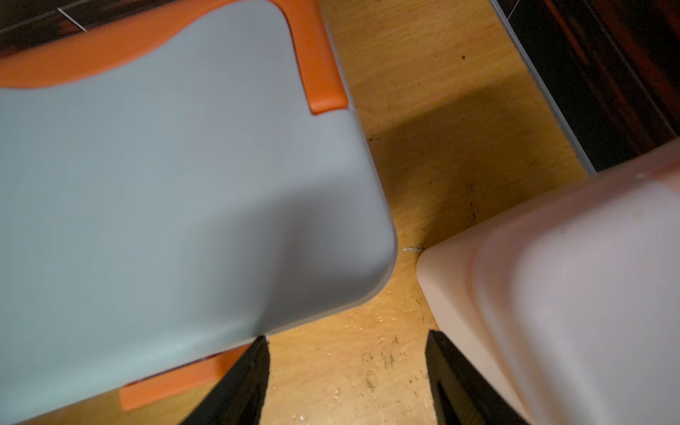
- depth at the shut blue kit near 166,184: 0.100m
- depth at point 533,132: 0.257m
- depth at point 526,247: 0.090m
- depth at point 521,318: 0.089m
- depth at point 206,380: 0.111m
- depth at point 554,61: 0.272m
